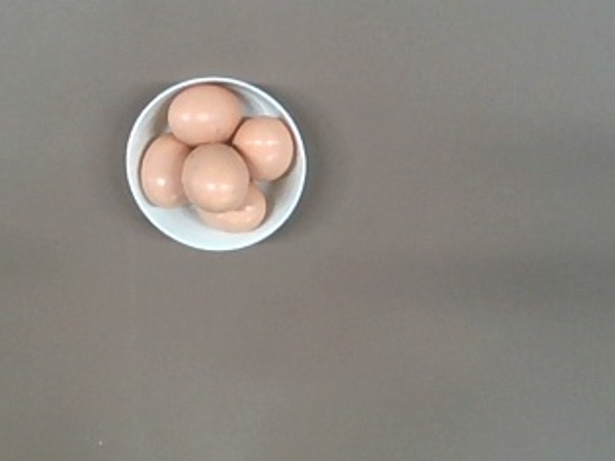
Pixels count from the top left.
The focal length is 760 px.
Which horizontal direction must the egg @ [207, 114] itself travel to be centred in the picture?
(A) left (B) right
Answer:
B
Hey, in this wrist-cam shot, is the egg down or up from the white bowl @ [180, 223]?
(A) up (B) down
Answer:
A
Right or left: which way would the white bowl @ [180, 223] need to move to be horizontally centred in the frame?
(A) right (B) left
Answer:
A
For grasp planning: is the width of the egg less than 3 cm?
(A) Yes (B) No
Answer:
B
